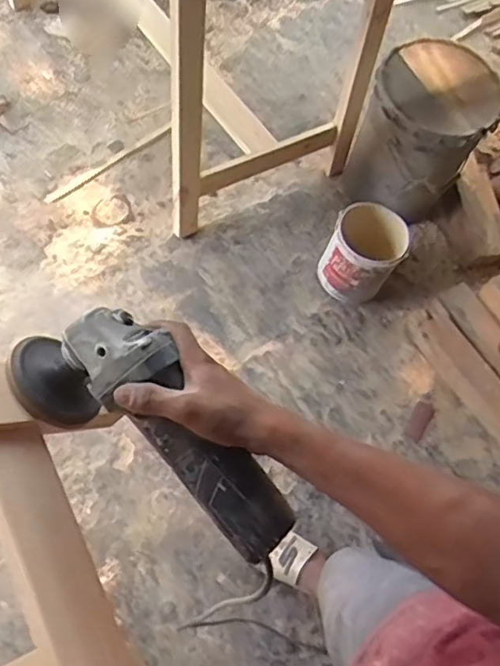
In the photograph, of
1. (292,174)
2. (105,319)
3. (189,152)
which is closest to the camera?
(105,319)

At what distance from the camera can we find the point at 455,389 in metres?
1.592

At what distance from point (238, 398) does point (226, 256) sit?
1232mm

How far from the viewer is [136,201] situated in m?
1.770

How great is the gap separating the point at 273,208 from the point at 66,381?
1.311 metres

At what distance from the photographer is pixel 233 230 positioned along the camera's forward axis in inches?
67.90

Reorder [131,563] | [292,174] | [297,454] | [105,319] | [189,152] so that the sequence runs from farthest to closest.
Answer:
[292,174] → [189,152] → [131,563] → [105,319] → [297,454]

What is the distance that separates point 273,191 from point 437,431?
0.795m

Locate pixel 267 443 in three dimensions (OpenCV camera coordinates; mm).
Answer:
(14, 88, 489)

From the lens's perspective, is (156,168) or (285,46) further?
(285,46)

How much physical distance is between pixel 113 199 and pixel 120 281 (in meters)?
0.294

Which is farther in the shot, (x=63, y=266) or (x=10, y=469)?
(x=63, y=266)

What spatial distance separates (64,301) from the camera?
1.565m

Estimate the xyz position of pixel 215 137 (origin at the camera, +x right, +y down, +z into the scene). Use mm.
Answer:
(-102, -552, 1823)

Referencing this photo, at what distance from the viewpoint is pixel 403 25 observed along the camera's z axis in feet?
7.083

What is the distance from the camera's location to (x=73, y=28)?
7.326 ft

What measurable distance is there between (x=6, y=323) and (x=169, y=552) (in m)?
0.692

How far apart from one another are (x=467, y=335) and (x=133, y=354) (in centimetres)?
129.4

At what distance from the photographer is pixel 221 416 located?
487 millimetres

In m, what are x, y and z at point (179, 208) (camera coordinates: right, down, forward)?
(-0.182, -0.314, 1.616)

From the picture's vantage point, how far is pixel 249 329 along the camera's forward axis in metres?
1.607

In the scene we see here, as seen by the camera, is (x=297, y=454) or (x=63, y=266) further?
(x=63, y=266)

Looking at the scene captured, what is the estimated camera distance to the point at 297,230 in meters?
1.748
